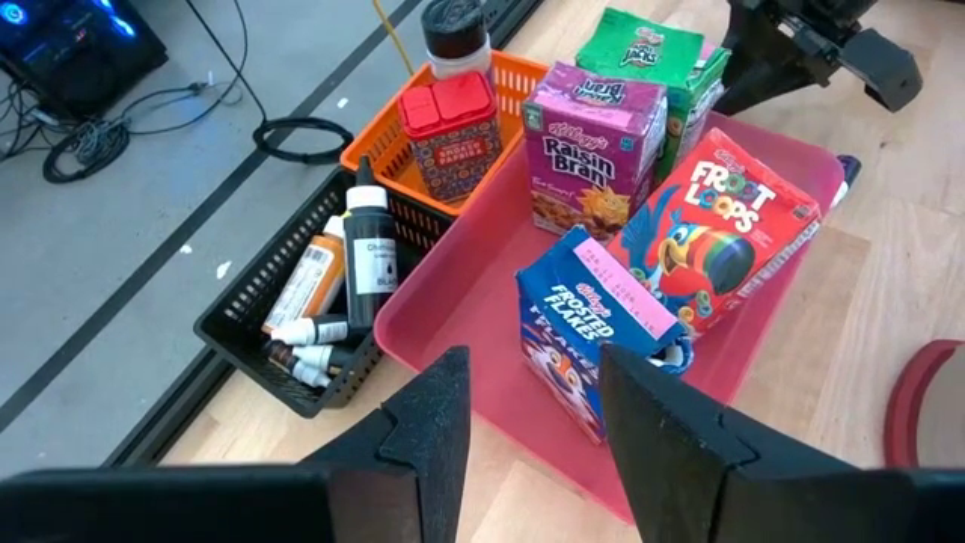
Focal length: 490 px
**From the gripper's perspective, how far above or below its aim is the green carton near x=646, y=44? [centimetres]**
Up by 8.6 cm.

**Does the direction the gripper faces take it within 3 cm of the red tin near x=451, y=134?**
No.

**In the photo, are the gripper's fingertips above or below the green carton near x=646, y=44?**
Below.

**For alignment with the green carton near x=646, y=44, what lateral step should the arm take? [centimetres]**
Right by 8.2 cm.

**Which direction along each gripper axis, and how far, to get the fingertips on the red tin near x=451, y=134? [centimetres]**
Left by 3.5 cm / up by 3.2 cm / forward by 25.6 cm.

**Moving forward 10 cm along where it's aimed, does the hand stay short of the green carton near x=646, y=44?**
Yes.

